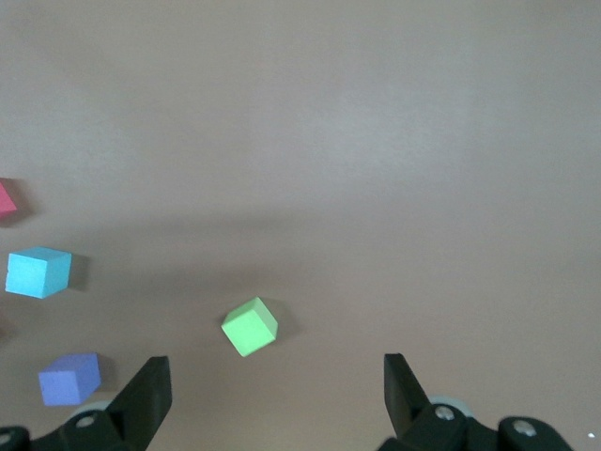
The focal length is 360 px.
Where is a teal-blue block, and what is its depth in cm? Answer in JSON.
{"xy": [38, 270], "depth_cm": 54.9}
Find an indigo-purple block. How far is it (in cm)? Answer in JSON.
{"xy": [69, 380], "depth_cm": 57.6}
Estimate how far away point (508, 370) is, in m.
0.62
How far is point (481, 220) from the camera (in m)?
0.58
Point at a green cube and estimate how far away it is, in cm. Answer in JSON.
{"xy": [249, 326], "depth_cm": 55.7}
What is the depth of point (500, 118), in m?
0.56
